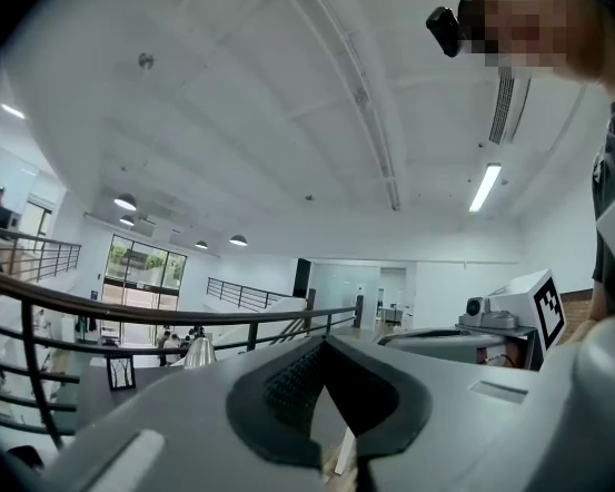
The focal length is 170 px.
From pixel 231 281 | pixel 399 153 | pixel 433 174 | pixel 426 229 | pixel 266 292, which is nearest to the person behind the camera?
pixel 399 153

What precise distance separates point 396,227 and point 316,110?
290.6 centimetres

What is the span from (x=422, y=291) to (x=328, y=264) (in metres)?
3.003

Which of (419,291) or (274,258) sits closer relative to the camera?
(419,291)

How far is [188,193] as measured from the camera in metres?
4.236

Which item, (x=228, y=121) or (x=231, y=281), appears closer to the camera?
(x=228, y=121)

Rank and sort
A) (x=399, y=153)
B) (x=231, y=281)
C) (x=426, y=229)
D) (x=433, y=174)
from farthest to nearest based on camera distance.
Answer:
(x=231, y=281)
(x=426, y=229)
(x=433, y=174)
(x=399, y=153)

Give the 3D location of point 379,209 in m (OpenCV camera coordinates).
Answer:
(1.783, -0.921, 3.906)

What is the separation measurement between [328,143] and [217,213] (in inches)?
173.62

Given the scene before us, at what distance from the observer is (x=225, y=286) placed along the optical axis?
600.5 cm

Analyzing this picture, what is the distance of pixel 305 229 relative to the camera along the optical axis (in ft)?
15.997

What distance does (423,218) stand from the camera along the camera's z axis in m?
3.294

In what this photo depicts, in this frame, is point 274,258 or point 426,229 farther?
point 274,258

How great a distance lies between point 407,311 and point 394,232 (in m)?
2.128

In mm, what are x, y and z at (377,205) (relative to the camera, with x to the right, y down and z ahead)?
(1756, -1049, 3976)

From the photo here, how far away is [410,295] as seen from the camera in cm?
377.8

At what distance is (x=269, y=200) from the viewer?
15.120ft

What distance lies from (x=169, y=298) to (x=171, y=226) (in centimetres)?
275.5

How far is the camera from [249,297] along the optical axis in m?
5.422

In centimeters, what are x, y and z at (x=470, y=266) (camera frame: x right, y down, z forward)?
(333.7, 38.2, 251.9)

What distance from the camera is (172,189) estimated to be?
4.034 metres

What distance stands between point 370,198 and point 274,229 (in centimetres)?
316.4

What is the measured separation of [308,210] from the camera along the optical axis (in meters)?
5.003
